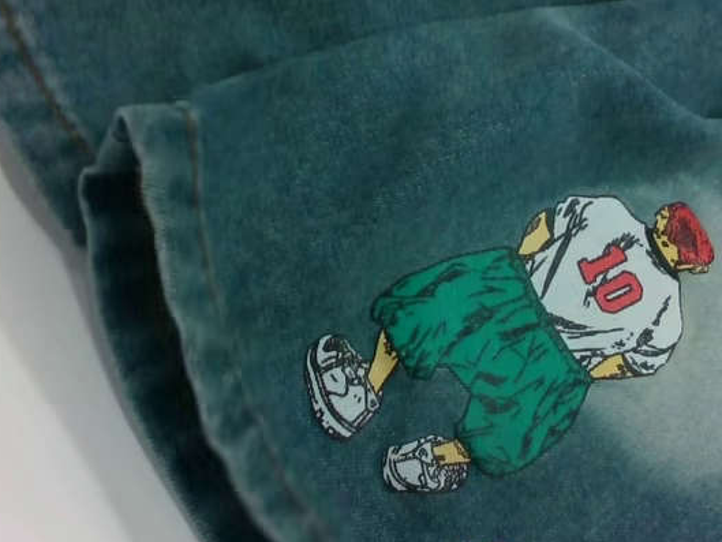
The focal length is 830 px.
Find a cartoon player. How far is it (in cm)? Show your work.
Pixel: (556, 314)
Edge pixels: (462, 257), (576, 414)
Apparent span = √((576 - 462)² + (414 - 257)²) = 194 px
True span ≈ 5.5 cm
Distance = focal length × true span / apparent span = 830 × 5.5 / 194 = 23.5 cm
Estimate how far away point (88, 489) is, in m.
0.174
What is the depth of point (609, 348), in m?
0.250
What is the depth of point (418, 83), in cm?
23.2
